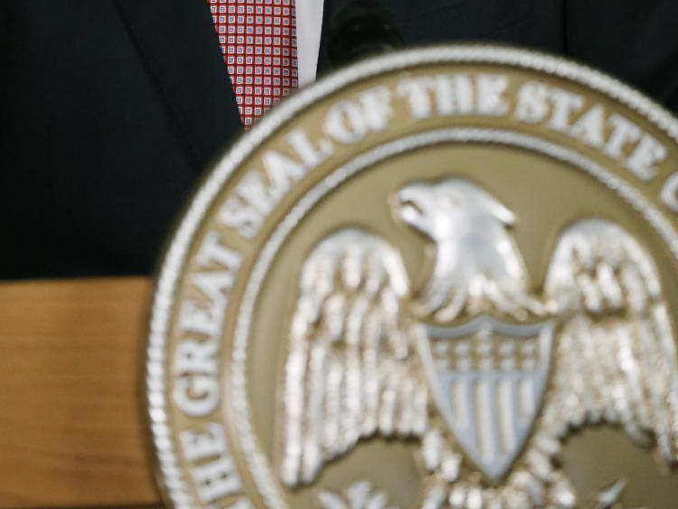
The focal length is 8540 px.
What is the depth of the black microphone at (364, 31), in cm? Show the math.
Edge pixels: (324, 59), (402, 35)
Physical size parallel to the image plane: about 4.4 cm
Size in the image = sqrt((402 - 324)^2 + (59 - 35)^2) = 82 px
Depth = focal length * physical size / size in the image = 8540 * 4.4 / 82 = 458.2 cm
